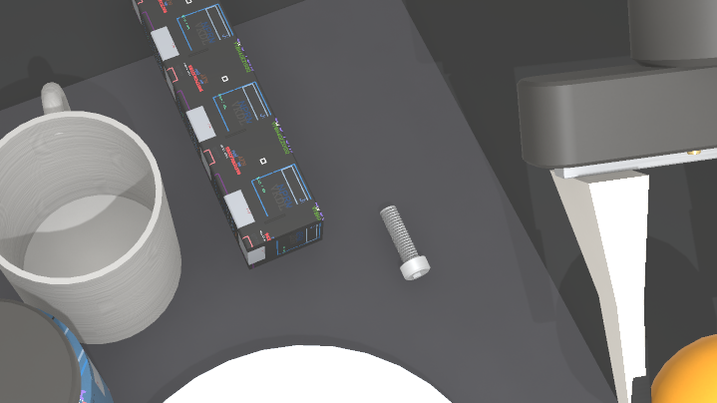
Question: Has the spot at pixel column 386, row 384 got more than 1000 mm of space between it and the camera?
a. Yes
b. No
Answer: b

Question: Calculate the distance from the bolt at column 404, row 245 to the box at column 222, row 105.
a. 233 mm
b. 127 mm
Answer: b

Question: How much is the distance from the spot at pixel column 95, row 172 to the mug at column 79, row 221?
a. 38 mm
b. 22 mm
c. 67 mm
d. 117 mm
Answer: a

Question: Please report the distance between the lens and the spot at pixel column 716, row 232.
a. 1417 mm
b. 323 mm
c. 2970 mm
d. 677 mm
Answer: d

Question: What's the camera depth reading for the mug at column 79, row 221?
a. 323 mm
b. 652 mm
Answer: b

Question: What is the depth value of the spot at pixel column 95, row 172?
a. 629 mm
b. 1047 mm
c. 1743 mm
d. 378 mm
Answer: a

